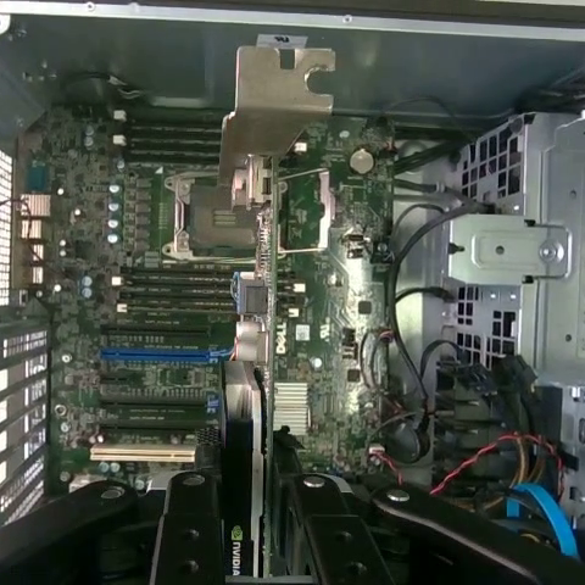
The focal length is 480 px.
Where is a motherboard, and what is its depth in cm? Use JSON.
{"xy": [144, 258], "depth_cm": 40.1}
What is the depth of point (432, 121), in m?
0.409
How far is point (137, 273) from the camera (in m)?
0.398
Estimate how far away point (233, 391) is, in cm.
14.1
